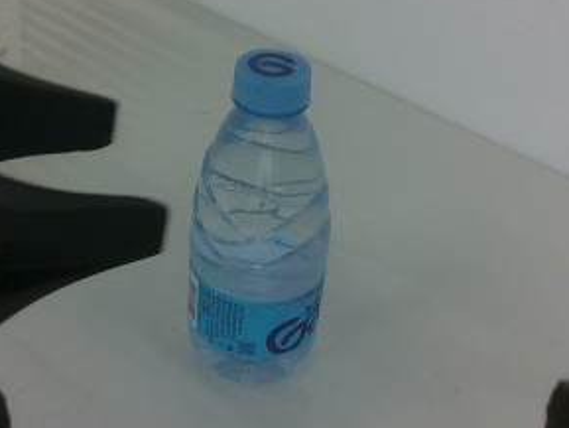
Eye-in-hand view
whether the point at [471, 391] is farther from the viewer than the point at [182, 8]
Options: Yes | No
No
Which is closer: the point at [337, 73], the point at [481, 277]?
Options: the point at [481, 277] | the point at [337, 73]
the point at [481, 277]
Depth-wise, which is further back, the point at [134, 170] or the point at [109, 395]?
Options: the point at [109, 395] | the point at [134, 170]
the point at [134, 170]
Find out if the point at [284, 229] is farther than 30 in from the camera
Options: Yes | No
No
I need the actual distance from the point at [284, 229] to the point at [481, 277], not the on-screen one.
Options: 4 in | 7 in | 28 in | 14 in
7 in
